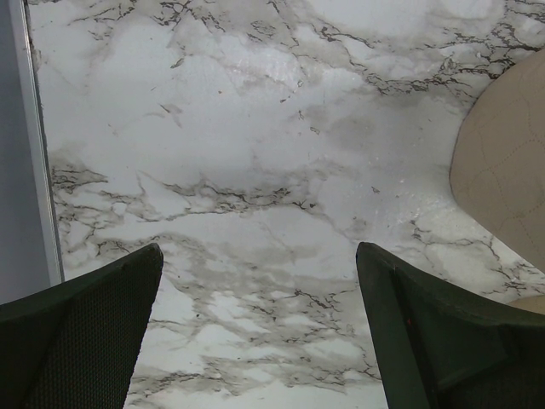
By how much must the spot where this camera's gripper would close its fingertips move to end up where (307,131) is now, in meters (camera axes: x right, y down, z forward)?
(0.027, -0.066, 0.054)

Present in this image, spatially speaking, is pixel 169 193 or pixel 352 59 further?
pixel 169 193

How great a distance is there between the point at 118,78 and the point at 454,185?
8.45 inches

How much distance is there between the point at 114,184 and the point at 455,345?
21.8cm

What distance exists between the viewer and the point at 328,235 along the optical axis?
0.224 m

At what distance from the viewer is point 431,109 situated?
194 mm

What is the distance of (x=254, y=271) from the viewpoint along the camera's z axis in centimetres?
23.7

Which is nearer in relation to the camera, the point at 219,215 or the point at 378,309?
the point at 378,309

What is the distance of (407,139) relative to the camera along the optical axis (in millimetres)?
200

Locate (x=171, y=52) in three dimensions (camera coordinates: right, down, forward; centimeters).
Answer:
(-6.1, -9.2, 19.6)

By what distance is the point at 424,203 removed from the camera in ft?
0.694

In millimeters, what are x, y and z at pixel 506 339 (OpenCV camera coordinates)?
(39, 22, 56)

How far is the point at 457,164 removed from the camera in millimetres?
193

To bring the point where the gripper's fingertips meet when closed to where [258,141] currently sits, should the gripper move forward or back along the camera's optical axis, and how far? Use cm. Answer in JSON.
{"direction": "forward", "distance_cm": 5.9}

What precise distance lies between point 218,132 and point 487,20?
162mm

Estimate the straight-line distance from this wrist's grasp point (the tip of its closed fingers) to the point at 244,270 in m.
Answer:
0.092

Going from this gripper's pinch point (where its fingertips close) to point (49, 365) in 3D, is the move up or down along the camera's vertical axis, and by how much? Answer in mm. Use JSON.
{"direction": "down", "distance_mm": 17}

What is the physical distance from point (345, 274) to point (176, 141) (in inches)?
5.66

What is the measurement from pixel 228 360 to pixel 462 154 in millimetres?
221

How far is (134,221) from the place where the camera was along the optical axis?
23.2 centimetres

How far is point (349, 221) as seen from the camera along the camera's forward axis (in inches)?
8.63

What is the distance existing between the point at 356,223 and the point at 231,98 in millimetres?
112

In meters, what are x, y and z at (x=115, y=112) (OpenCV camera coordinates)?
(-0.101, -0.061, 0.209)

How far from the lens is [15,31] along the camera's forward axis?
0.666ft

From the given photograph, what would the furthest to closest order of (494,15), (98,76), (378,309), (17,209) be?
(17,209) > (98,76) > (494,15) > (378,309)

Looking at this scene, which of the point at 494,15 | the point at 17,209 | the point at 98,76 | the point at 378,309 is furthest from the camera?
the point at 17,209
